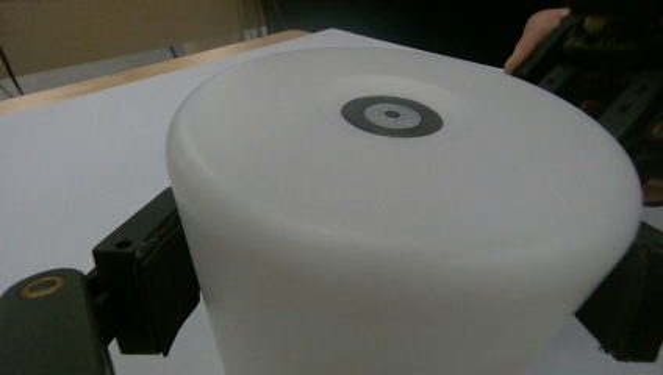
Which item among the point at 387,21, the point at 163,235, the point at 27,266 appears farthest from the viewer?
the point at 387,21

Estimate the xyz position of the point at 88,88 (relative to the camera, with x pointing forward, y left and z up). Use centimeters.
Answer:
(39.9, 28.8, 11.8)

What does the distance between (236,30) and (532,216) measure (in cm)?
192.5

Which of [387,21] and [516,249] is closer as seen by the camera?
[516,249]

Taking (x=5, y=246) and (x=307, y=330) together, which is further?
(x=5, y=246)

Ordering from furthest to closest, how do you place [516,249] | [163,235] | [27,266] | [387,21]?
[387,21] > [27,266] > [163,235] > [516,249]

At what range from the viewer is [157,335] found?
0.07 metres

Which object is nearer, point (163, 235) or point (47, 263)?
point (163, 235)

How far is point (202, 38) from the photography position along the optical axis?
5.433 ft

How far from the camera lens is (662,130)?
11.2 centimetres

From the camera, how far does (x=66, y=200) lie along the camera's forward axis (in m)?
0.22

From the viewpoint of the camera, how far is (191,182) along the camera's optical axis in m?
0.05

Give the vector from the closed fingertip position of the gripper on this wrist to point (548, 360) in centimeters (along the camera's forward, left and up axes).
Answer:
(4.0, -8.8, -7.6)

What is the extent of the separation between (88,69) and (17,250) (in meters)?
1.61

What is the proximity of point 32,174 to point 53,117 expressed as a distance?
0.09 m

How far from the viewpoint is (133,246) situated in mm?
65

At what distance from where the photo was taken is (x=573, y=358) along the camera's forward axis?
153mm

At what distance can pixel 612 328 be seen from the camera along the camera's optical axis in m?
0.07

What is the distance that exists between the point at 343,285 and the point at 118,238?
0.166ft

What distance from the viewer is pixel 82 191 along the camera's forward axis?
0.737 ft

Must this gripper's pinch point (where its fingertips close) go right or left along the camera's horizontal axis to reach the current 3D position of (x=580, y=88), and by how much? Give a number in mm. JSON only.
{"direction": "right", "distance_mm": 96}

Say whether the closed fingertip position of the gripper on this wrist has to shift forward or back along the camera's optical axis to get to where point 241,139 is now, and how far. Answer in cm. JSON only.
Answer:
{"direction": "back", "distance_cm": 5.5}

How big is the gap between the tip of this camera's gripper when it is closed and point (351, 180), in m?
0.06

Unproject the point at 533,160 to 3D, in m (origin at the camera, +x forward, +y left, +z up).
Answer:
(0.056, -0.033, 0.005)

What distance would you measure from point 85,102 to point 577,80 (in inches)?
15.35

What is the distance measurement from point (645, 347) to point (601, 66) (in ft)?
0.38

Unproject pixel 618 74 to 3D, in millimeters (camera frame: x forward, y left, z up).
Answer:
(133, -113, 45)
